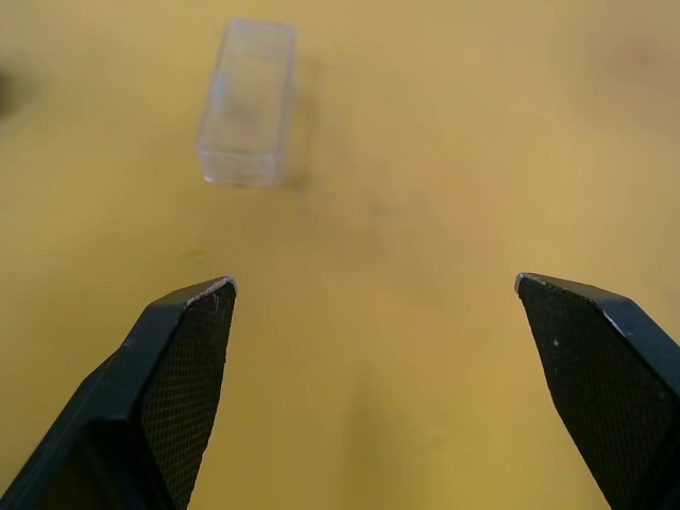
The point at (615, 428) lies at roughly 7 centimeters from the camera.
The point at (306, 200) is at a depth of 20 centimeters.
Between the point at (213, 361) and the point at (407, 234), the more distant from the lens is the point at (407, 234).
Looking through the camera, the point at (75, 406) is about 6 centimeters away.
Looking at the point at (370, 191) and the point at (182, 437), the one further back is the point at (370, 191).
